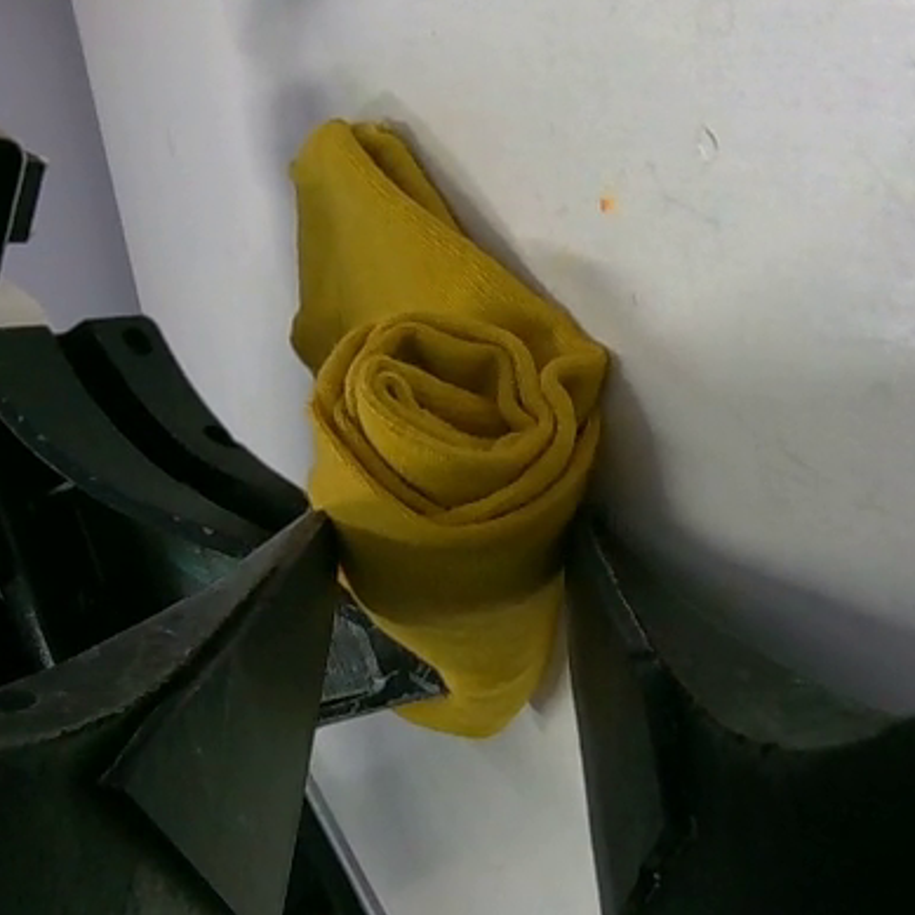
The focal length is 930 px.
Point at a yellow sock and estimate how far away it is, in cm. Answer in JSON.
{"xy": [455, 401], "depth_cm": 13.3}
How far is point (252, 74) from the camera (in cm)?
25.2
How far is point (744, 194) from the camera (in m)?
0.100
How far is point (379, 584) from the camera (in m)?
0.141
